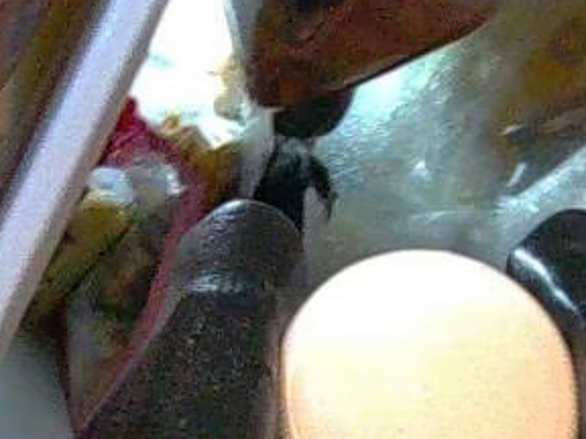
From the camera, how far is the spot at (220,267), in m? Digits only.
0.085
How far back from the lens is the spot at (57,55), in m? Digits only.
0.182
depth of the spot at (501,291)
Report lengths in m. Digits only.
0.079
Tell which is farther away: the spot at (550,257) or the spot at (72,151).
spot at (72,151)
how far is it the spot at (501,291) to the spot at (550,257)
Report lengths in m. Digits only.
0.012
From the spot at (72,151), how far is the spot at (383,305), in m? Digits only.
0.114
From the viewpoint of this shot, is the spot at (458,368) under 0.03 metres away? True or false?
False
